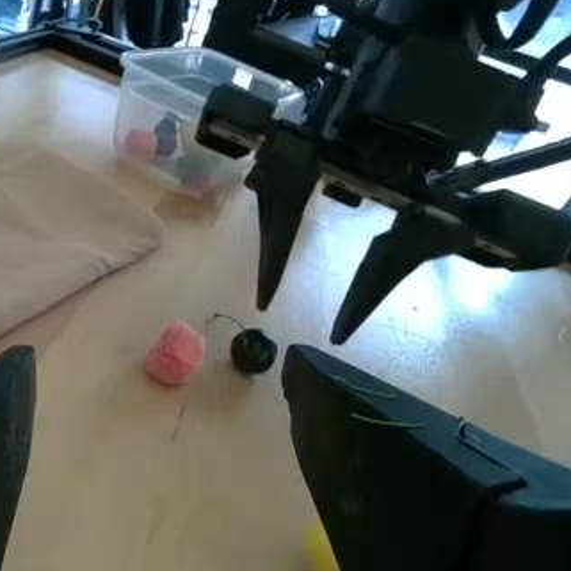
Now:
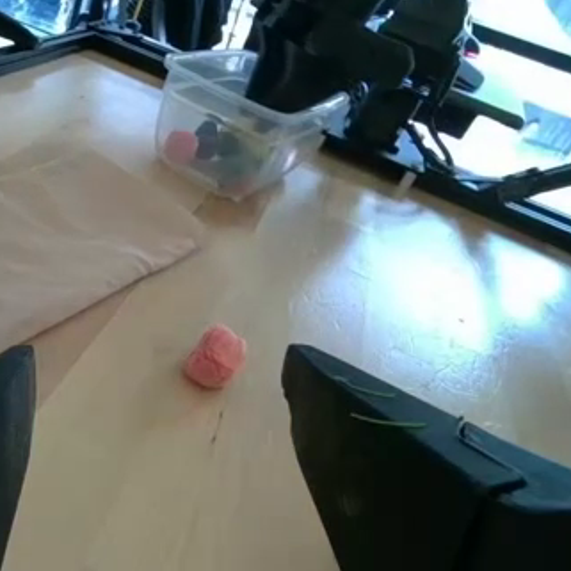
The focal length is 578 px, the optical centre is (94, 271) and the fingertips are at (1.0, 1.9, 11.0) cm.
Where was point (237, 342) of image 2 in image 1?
[195, 338]
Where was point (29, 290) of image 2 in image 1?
out of view
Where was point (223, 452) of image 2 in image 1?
[184, 449]
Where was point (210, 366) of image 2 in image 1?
[170, 363]
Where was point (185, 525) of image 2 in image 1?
[149, 523]
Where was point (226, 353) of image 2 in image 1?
[185, 349]
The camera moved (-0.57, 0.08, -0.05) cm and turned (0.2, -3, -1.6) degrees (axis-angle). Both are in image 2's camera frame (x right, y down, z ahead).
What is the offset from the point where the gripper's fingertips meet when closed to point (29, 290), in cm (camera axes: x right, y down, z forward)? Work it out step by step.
Same point in image 1: out of view, so can't triangulate
Depth by eye ≈ 30.0 cm
Right of the camera = (x - centre x) · depth / focal length = (29 - 94) · 30.0 / 578 = -3.4 cm
Down from the camera = (y - centre y) · depth / focal length = (290 - 271) · 30.0 / 578 = 1.0 cm
From the fingertips = (right, down, depth) - fingertips = (-3.4, 1.0, 30.0) - (1.0, 1.9, 11.0) = (-4.4, -0.9, 19.0) cm
Between the fingers? no
